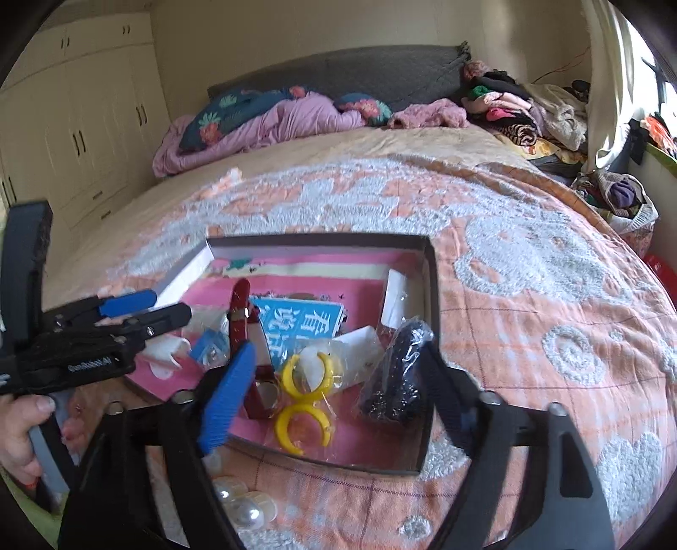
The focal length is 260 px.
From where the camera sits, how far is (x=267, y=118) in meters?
1.203

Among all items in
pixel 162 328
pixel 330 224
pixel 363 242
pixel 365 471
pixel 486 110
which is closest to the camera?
pixel 365 471

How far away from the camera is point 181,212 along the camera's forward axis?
0.579 m

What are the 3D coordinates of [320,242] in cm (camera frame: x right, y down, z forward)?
(-1.9, -4.1, 30.1)

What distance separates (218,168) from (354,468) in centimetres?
126.4

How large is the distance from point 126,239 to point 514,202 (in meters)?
0.957

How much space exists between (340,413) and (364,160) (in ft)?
2.063

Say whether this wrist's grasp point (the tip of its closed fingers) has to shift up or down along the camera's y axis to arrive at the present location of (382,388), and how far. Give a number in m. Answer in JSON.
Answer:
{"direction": "down", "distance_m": 0.031}

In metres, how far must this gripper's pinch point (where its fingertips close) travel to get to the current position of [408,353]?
0.049

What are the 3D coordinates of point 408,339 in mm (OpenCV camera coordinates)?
(45, 39, 156)

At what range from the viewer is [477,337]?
7.45 inches

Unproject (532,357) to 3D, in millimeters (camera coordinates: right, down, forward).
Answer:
(158, 64, 158)

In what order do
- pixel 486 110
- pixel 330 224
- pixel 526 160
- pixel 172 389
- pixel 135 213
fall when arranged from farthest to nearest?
1. pixel 486 110
2. pixel 135 213
3. pixel 526 160
4. pixel 330 224
5. pixel 172 389

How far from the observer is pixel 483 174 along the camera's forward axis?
45.7cm

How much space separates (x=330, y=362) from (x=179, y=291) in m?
0.246

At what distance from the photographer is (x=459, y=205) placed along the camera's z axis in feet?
1.262

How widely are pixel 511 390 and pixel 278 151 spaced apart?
1163 millimetres

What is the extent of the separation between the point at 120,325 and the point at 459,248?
0.339 metres

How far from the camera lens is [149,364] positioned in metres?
0.212

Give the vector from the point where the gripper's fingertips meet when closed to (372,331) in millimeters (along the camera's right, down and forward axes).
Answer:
(28, 6, 72)

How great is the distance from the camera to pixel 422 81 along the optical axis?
1352 mm

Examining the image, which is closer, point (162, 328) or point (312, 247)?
point (162, 328)

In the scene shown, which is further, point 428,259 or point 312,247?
point 312,247

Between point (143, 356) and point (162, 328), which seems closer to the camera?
point (162, 328)

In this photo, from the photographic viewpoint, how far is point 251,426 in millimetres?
161

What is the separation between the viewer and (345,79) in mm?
1478

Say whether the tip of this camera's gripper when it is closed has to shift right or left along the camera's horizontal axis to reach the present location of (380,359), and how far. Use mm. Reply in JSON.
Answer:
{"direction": "right", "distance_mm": 32}
